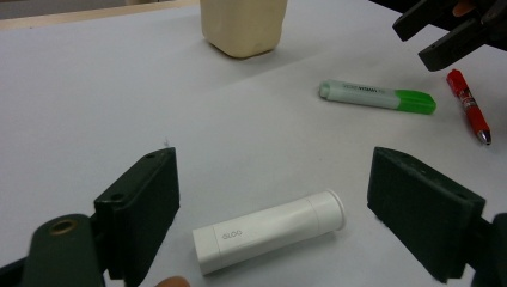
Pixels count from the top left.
Q1. Give me the width of the white tube, please. (in centimetres)
A1. 2.2 cm

Q2. the depth at the white tube? (in centimetres)
A2. 14.0 cm

Q3. The white tube — how long is it? (in centimetres)
A3. 8.6 cm

